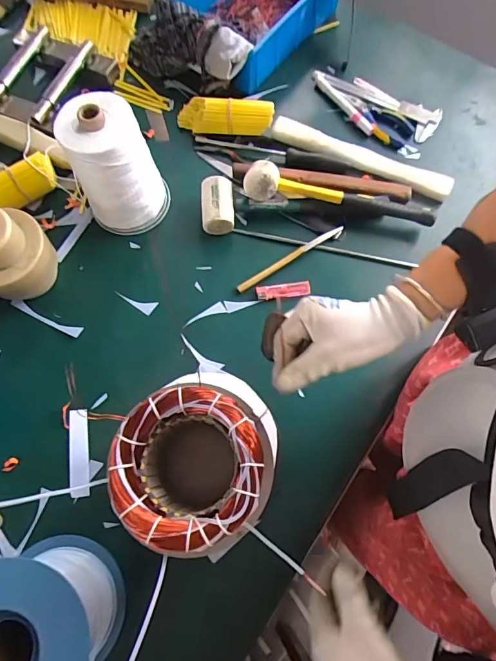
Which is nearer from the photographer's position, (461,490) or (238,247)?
(461,490)

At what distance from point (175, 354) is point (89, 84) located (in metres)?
0.54

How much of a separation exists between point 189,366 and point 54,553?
0.901ft

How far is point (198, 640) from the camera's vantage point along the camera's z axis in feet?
2.05

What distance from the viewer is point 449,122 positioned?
71.1 centimetres

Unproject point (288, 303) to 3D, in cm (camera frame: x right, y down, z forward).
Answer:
(5.9, -4.0, 60.8)

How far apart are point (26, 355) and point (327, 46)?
2.587 feet

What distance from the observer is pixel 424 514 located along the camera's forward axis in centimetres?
35.7

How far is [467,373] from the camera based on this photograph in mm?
354

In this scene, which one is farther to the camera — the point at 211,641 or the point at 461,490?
the point at 211,641

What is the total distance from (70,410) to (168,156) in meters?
0.43

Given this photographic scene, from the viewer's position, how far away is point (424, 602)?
45.7 centimetres

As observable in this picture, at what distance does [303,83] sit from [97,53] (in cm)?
37.2

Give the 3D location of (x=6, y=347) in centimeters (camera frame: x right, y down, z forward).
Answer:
(-34.7, 2.4, 59.9)

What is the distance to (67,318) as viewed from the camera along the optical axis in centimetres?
60.7

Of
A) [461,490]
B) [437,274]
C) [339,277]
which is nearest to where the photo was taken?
[461,490]

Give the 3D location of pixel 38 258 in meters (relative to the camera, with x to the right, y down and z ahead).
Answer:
(-0.276, -0.095, 0.551)

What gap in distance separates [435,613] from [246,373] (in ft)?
1.12

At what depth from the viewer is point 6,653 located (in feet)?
1.25

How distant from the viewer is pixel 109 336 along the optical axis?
60.1cm

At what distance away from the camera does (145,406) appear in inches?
14.89

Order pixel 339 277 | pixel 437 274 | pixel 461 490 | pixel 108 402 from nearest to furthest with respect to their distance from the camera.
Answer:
pixel 461 490
pixel 437 274
pixel 108 402
pixel 339 277

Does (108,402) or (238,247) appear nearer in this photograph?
(108,402)
